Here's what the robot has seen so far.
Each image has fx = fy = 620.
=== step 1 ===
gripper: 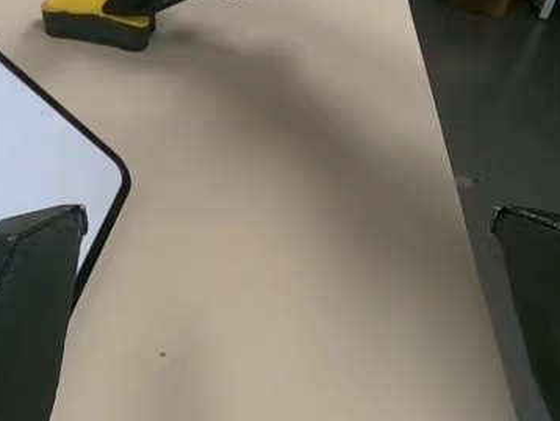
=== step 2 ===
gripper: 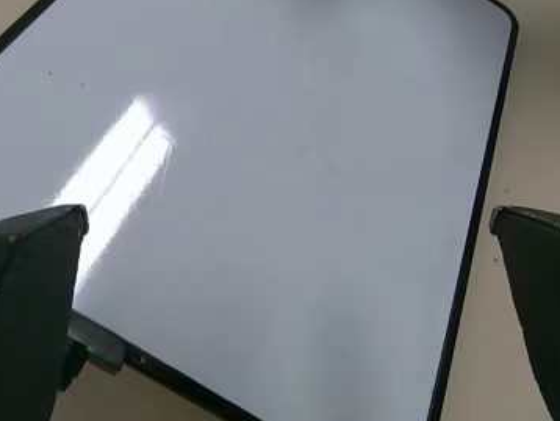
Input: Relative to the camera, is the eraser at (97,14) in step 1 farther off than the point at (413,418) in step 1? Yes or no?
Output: Yes.
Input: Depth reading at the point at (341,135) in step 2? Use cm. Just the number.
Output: 24.8
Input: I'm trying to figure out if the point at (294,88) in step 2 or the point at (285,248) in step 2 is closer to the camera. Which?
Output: point at (285,248) in step 2
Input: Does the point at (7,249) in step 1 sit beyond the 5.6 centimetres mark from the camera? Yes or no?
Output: Yes.
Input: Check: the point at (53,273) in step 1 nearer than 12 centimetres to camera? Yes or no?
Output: Yes.
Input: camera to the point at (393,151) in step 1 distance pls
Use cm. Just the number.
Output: 35.9
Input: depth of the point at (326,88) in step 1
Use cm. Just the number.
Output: 39.8
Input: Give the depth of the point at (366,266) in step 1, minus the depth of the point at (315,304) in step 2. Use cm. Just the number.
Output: 7.1
